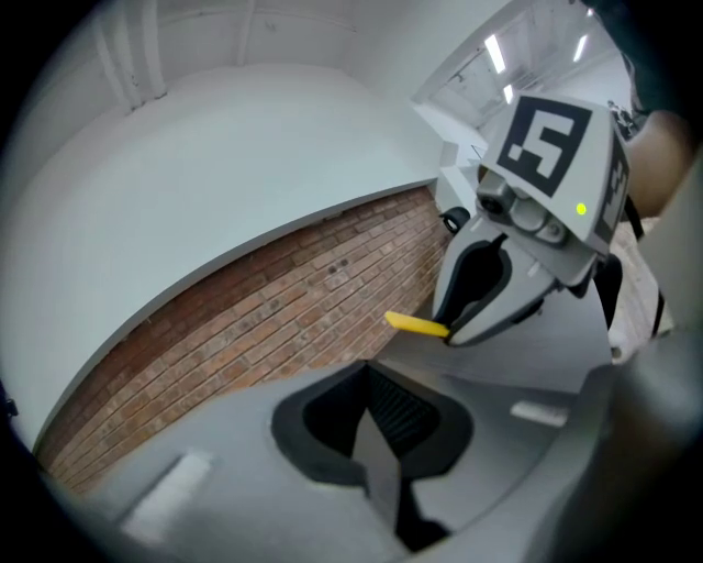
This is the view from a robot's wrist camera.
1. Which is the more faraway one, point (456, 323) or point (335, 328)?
point (335, 328)
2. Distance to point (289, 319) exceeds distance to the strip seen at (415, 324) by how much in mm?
approx. 495 millimetres
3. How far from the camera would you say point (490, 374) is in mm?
approx. 323 millimetres
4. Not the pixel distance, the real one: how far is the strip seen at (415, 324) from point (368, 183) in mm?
approx. 812 millimetres
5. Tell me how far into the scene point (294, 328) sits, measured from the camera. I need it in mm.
approx. 620 millimetres
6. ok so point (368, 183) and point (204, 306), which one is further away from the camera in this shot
point (368, 183)
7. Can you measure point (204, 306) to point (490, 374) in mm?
approx. 931 millimetres
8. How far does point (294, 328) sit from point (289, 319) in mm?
approx. 41 millimetres
